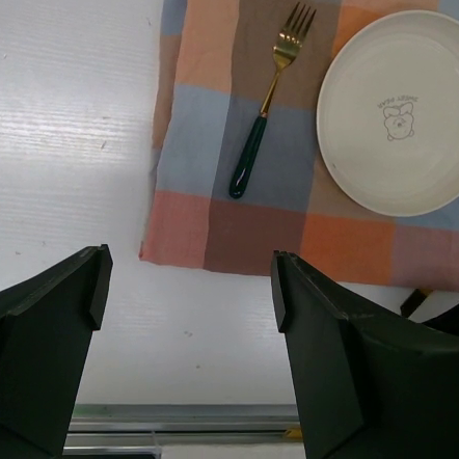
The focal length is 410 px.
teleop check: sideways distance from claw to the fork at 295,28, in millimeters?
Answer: 90 right
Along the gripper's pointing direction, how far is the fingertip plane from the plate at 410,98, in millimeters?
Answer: 276
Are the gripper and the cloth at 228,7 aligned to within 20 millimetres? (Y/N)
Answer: N
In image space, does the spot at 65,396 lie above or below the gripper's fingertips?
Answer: below
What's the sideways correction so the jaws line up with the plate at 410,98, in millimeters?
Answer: 216 right
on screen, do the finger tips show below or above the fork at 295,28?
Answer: below
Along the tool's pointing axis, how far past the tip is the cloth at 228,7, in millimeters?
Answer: 296
